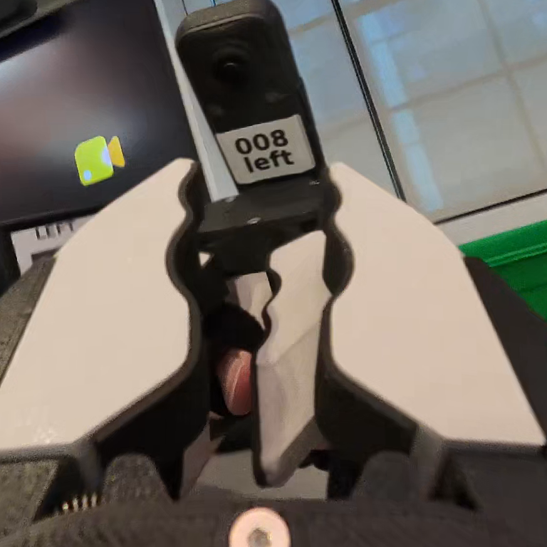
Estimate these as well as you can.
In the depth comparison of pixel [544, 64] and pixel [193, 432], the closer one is pixel [193, 432].
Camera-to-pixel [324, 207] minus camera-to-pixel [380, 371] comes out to 1.8 inches.
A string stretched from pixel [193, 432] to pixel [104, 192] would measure 63.8 inches.
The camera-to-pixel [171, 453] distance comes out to 3.2 inches.
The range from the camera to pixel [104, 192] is 62.4 inches.
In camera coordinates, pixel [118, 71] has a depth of 60.1 inches.
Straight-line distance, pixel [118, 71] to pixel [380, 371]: 66.1 inches.
